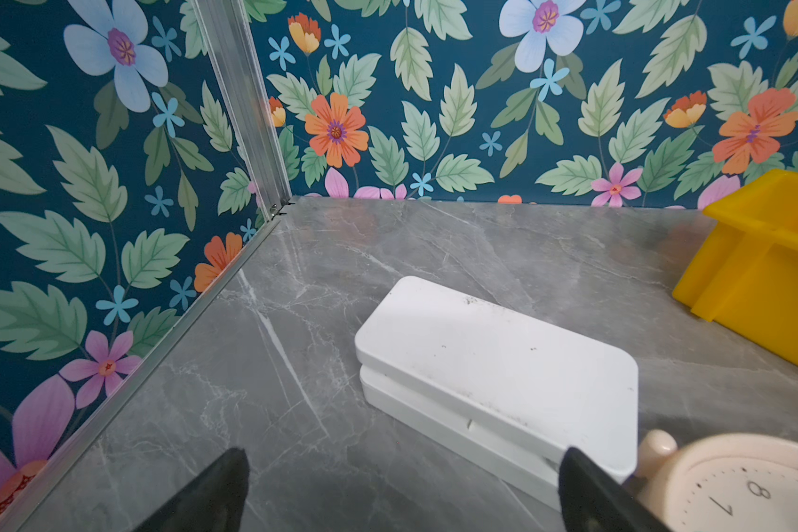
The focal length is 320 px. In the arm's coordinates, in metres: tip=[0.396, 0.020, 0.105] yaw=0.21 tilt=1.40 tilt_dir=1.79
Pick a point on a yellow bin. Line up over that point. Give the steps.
Yellow bin: pixel (778, 277)
Where the gripper would land: below the image
Gap right in the image ≈ 0.250 m
Gap up in the image ≈ 0.124 m
Image right, in the arm's axes = (cos(yaw), sin(yaw)) = (cos(0.21), sin(0.21)) = (0.978, 0.208)
Image up, in the arm's axes = (-sin(yaw), cos(yaw)) = (-0.208, 0.978)
Move = gap right * image right + gap up * image up = 0.250 * (0.978, 0.208) + 0.124 * (-0.208, 0.978) = (0.219, 0.173) m
Target = tip + move = (0.396, 0.020) + (0.219, 0.173) = (0.615, 0.193) m
Length of the move = sqrt(0.219^2 + 0.173^2) = 0.279 m
Lined up already (within 0.02 m)? 0.279 >= 0.02, so no
